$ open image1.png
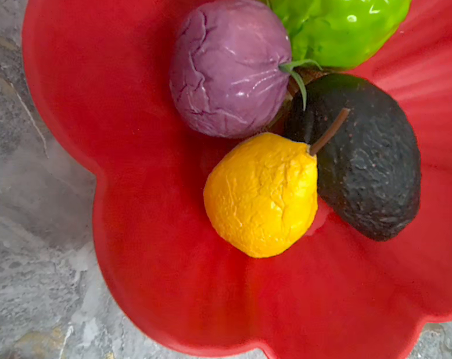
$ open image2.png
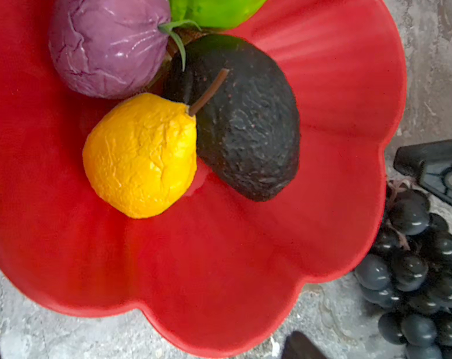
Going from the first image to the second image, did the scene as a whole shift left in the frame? Yes.
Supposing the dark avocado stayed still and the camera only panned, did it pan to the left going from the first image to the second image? No.
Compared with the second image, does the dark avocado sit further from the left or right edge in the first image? Left.
